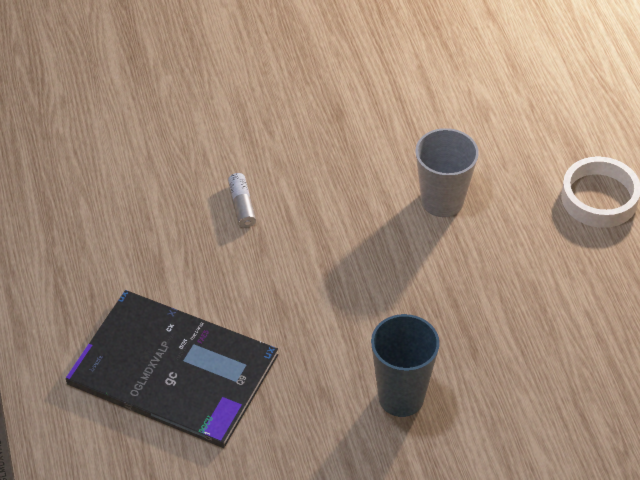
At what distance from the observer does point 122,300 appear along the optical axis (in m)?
1.758

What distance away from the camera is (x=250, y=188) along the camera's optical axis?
1.878 m

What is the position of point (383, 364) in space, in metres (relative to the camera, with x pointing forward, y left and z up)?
(1.593, -0.065, -0.128)

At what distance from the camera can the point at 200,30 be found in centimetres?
205.0

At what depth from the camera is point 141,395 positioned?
66.08 inches

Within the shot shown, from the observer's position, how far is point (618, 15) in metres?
2.066

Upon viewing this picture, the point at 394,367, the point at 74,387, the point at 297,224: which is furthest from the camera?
the point at 297,224

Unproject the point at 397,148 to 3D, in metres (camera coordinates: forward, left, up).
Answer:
(1.918, -0.096, 0.113)

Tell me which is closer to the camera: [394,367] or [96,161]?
[394,367]

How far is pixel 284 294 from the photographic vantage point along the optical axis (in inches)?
70.02

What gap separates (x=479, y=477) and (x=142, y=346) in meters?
0.398

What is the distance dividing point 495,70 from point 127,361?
2.086 feet

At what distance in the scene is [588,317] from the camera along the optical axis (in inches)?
69.17

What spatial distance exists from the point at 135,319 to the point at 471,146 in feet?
1.436

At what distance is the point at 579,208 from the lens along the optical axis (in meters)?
1.829

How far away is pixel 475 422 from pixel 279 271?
0.974ft

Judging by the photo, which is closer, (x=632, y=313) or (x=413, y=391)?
(x=413, y=391)
